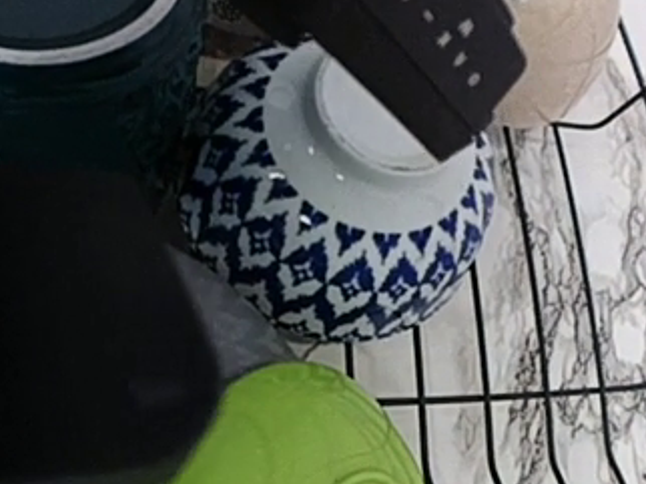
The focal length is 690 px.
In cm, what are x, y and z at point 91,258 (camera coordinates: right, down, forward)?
(-1.3, 0.1, 3.8)

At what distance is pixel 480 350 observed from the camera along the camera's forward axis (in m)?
0.272

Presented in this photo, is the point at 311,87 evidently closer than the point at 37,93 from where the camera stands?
No

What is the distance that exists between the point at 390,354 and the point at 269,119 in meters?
0.105

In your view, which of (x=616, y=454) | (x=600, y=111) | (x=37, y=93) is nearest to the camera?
(x=37, y=93)

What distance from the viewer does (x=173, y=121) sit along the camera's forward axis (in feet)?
0.593

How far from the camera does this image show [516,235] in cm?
29.7

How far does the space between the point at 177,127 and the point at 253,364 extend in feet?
0.226

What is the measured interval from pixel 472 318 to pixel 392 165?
10.6 centimetres

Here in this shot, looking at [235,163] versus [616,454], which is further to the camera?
[616,454]

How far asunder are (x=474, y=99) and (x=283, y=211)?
10.4 cm

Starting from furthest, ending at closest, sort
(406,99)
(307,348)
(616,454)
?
1. (616,454)
2. (307,348)
3. (406,99)

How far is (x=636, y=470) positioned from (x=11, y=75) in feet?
0.940

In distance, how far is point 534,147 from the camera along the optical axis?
31.9 centimetres

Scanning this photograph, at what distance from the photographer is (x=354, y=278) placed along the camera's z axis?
8.02 inches

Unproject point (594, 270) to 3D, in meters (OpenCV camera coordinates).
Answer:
(0.127, 0.012, 0.305)

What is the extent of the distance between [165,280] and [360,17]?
5.6 centimetres

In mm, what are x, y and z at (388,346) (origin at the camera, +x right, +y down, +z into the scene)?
(25, 39, 260)

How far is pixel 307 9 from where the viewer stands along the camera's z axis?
0.088 meters

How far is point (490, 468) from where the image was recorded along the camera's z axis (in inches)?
10.05

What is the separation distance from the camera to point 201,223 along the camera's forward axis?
21.6 cm

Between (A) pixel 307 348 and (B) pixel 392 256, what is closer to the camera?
(B) pixel 392 256

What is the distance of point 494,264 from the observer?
0.946 ft
